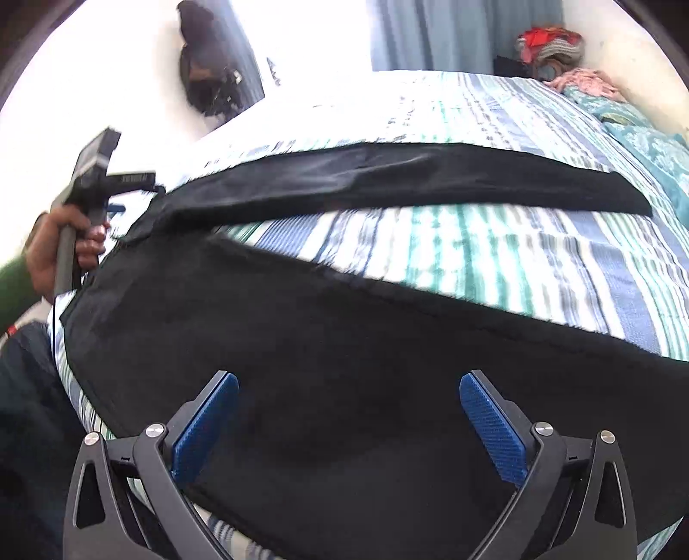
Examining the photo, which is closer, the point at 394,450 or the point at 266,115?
the point at 394,450

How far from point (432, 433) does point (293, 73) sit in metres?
3.46

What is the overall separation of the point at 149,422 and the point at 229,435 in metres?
0.07

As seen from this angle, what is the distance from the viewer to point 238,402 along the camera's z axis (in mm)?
124

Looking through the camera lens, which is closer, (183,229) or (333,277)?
(333,277)

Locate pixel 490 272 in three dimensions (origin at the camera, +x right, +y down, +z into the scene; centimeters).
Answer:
(9.7, -1.6, 16.1)

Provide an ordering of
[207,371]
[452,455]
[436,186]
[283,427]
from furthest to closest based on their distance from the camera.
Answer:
1. [436,186]
2. [207,371]
3. [283,427]
4. [452,455]

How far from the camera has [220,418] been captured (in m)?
0.09

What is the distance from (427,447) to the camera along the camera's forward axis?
0.10m

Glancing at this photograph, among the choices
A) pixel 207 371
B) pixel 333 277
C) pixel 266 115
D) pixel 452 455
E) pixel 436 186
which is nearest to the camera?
pixel 452 455

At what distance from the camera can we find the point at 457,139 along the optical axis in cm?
33.8

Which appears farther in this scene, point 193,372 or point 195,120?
point 195,120

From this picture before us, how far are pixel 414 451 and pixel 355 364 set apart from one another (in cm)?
5.2

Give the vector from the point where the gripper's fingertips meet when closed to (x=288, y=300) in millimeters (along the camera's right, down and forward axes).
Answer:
(-37, -33, 32)

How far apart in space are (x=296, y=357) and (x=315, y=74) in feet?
10.62

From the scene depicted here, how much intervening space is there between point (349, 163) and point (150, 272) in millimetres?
261

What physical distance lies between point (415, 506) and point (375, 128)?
0.50 meters

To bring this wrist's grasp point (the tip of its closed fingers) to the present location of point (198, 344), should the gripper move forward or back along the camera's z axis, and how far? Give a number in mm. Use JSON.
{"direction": "forward", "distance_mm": 22}

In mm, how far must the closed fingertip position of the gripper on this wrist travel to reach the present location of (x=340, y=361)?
6

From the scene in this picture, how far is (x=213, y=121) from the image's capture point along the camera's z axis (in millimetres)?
1940

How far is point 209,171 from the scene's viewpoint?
0.43m

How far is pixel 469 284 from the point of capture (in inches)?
6.26

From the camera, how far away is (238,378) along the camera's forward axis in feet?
0.44

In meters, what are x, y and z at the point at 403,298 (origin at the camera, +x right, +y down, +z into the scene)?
(0.031, 0.002, 0.147)

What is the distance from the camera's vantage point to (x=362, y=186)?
242 mm

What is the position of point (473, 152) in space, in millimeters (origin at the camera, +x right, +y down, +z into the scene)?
(152, -172, 259)

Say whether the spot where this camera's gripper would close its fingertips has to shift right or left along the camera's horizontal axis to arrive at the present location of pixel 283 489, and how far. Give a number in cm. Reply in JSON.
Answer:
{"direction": "left", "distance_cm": 3.0}
